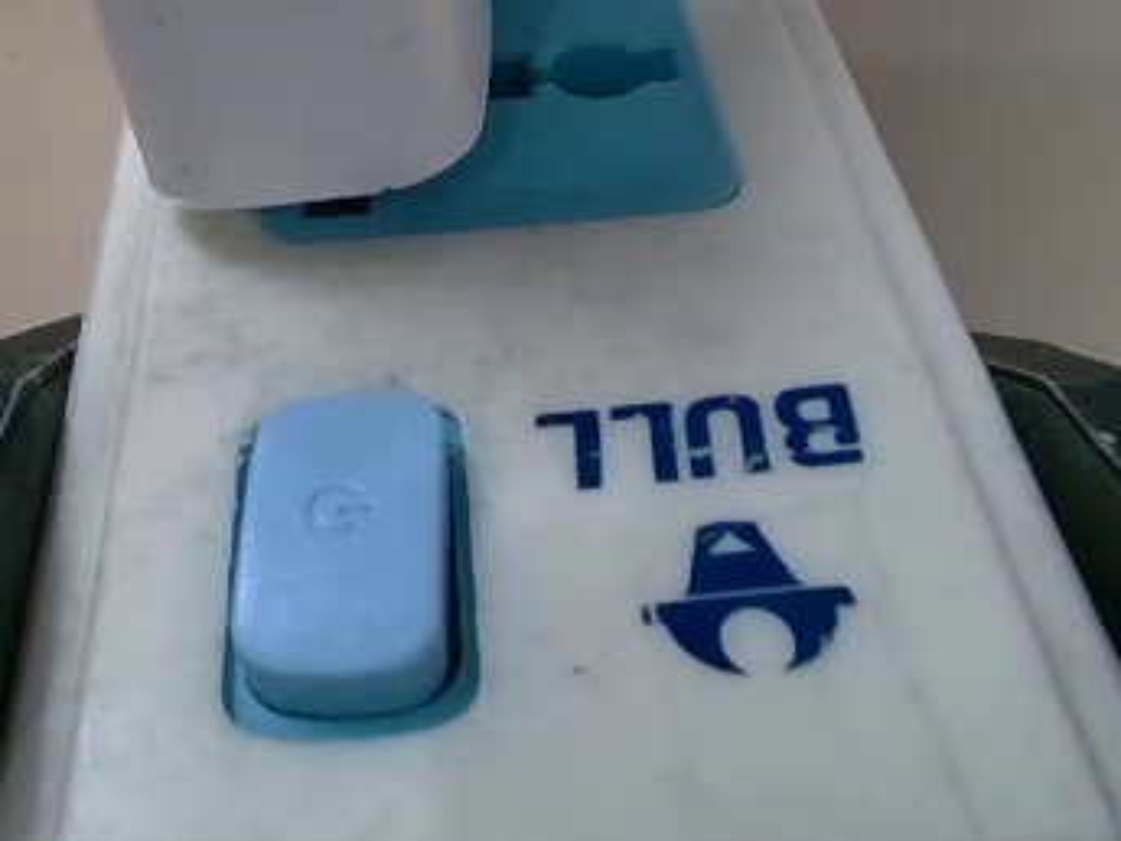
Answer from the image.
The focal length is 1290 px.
Measuring how far the power strip is from the blue switch, with the tape's end hooked on the power strip, which way does the tape run across the photo: left or right?
a. right b. left
Answer: b
If the blue switch started tipping sideways toward the power strip, which side of the blue switch, left or right as the camera sees it, would need a brace?
a. left b. right
Answer: b
